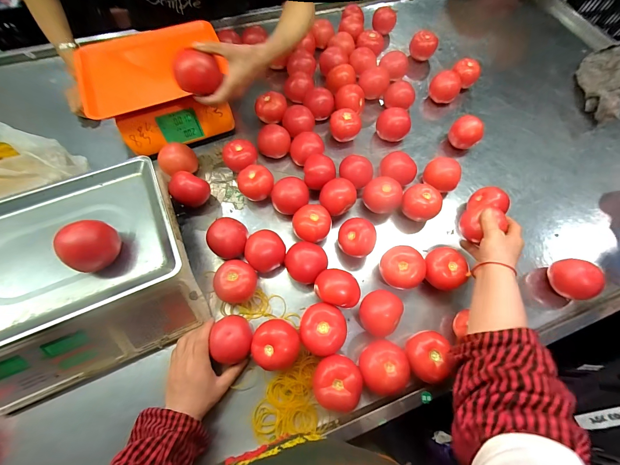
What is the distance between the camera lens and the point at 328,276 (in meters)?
0.465

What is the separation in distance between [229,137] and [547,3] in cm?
117.3

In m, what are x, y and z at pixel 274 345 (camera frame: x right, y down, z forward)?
(-0.055, 0.173, 0.411)

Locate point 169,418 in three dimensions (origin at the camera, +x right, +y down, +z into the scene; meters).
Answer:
(-0.192, 0.254, 0.367)

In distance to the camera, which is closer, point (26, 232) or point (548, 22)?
point (26, 232)

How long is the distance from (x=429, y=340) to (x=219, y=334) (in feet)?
1.086

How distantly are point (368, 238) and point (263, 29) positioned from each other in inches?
25.91

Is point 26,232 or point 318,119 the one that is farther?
point 318,119

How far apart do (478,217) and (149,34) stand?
0.770 metres

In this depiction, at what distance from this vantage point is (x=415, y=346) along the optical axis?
0.427 meters

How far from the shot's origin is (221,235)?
1.602ft

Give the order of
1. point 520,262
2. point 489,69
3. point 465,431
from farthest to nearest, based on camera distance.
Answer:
point 489,69 > point 520,262 > point 465,431

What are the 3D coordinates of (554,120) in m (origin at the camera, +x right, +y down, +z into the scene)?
(0.637, -0.292, 0.701)

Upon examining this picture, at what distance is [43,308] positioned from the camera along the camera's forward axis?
0.389 m

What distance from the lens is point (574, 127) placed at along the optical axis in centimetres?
69.4

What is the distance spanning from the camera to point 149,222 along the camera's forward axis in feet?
1.470

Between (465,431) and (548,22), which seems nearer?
(465,431)

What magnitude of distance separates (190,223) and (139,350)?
0.818 ft

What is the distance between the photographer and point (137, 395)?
0.434 metres

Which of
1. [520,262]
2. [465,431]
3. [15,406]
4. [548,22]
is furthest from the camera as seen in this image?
[548,22]

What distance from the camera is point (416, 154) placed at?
64.1 cm

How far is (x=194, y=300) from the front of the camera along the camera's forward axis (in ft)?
1.481

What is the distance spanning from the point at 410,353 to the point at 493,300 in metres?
0.145
